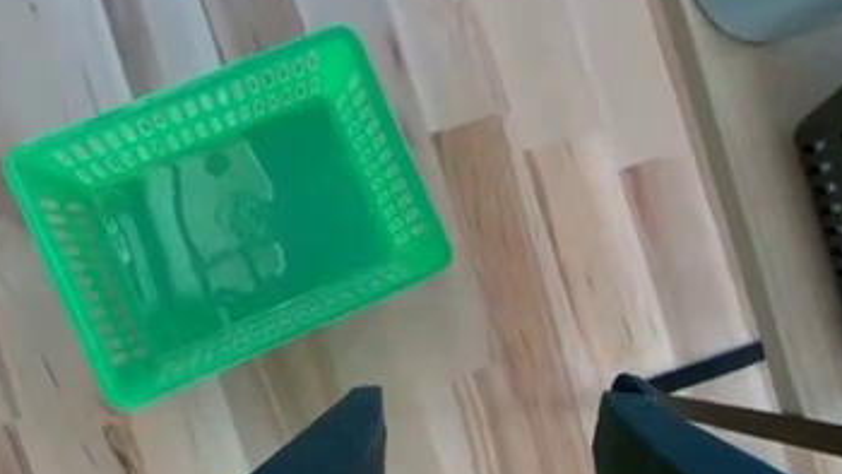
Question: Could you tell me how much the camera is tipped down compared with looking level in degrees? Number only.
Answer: 78

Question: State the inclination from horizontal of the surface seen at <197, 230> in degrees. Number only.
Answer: 0

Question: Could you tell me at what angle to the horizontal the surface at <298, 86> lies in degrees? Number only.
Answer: 79

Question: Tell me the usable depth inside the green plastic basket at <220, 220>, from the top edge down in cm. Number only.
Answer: 5.6

